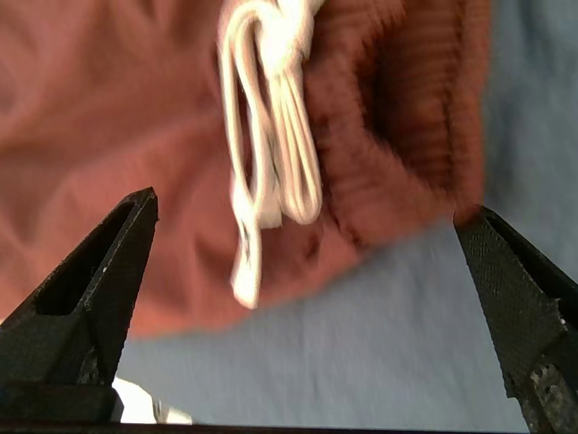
camera-nearest of point (123, 170) and point (493, 48) = point (493, 48)
camera-nearest of point (162, 101) and point (459, 284) = point (459, 284)
camera-nearest of point (385, 408) and point (504, 114) = point (504, 114)
distance from point (504, 114) to the sheet seen at (338, 361) (inches) = 4.3
point (493, 48) ↔ point (385, 408) distance (inches) = 5.2
spatial distance point (62, 100) to point (123, 170) (inches) = 1.9
